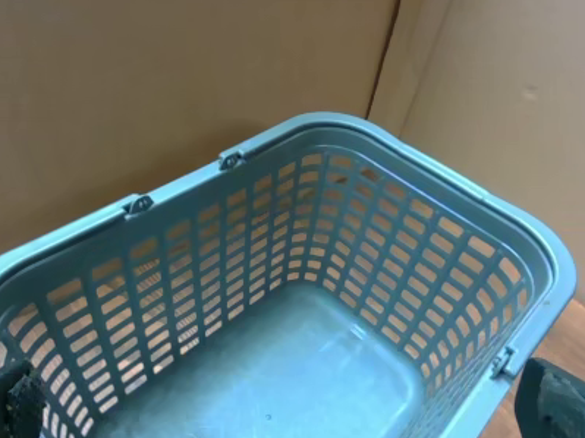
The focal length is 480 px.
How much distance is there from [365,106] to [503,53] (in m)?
0.224

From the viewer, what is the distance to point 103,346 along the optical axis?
0.433 m

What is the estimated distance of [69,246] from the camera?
350 millimetres

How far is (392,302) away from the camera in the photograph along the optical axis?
1.901 ft

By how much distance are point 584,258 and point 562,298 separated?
17.81 inches

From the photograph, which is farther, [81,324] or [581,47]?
[581,47]

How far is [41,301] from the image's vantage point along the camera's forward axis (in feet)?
1.155

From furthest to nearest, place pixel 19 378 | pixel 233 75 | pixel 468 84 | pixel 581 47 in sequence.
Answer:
pixel 468 84 > pixel 581 47 > pixel 233 75 > pixel 19 378

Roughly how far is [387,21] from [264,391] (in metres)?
0.561

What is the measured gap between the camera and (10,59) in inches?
16.59

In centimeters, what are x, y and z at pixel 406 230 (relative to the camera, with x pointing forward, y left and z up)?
(52.0, -12.3, -1.3)

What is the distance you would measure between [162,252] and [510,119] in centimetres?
60.1

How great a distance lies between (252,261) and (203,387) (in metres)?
0.154

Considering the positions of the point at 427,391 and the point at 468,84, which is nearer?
the point at 427,391

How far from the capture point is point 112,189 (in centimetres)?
58.6

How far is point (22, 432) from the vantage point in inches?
3.47

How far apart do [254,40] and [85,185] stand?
271 mm

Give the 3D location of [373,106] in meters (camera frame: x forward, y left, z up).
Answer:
(0.831, -0.139, 0.197)

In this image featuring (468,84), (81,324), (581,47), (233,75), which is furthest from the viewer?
(468,84)

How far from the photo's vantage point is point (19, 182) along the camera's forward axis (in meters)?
0.498

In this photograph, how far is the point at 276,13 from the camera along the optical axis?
58.8 centimetres

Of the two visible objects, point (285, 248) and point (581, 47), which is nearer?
point (285, 248)

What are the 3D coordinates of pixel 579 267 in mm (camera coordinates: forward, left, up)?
(759, -454, -77)
